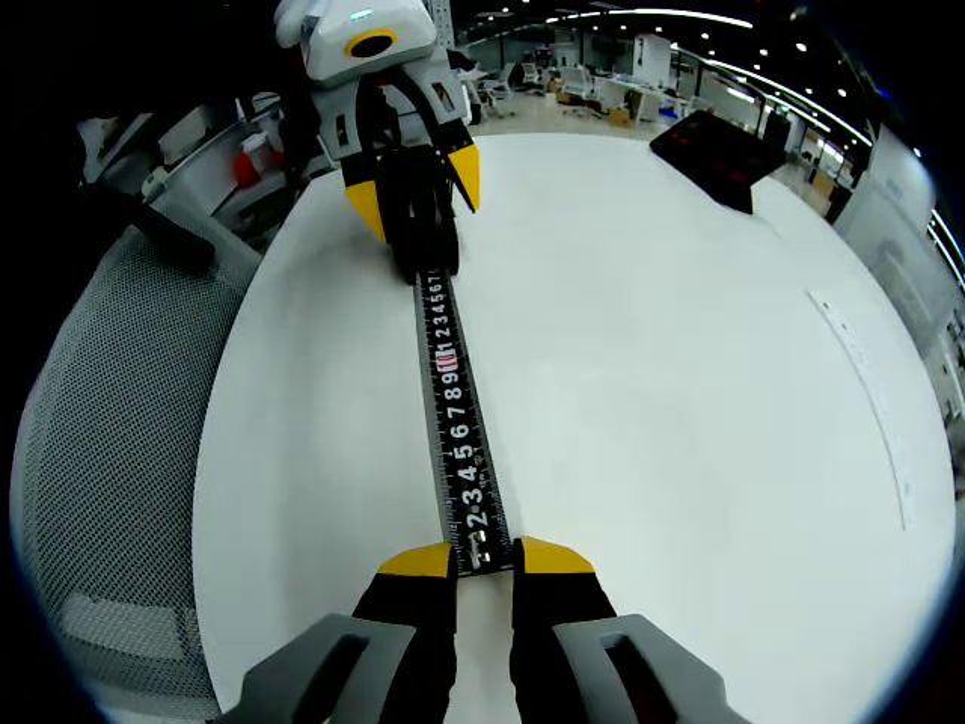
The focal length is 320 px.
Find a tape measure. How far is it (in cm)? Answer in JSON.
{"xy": [474, 519], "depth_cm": 11.9}
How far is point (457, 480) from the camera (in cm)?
13.0
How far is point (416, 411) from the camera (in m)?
0.16
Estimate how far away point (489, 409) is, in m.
0.16
